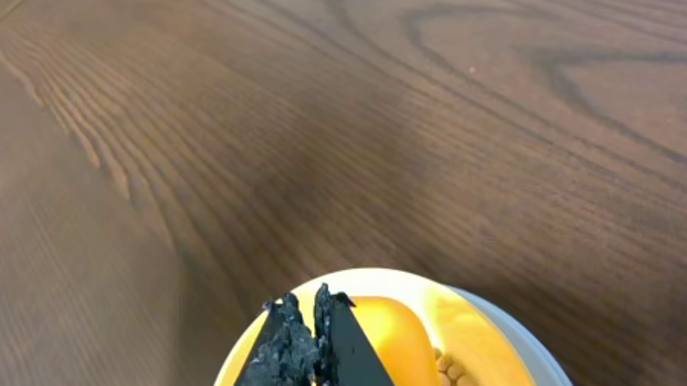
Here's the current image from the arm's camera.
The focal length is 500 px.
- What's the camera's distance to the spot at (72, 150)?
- 44.2 cm
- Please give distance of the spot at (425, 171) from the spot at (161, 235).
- 19.3 cm
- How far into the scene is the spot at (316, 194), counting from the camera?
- 32.7 cm
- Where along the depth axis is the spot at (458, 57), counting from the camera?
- 35.0 cm
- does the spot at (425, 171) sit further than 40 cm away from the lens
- no
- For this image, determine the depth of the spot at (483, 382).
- 17.1 cm
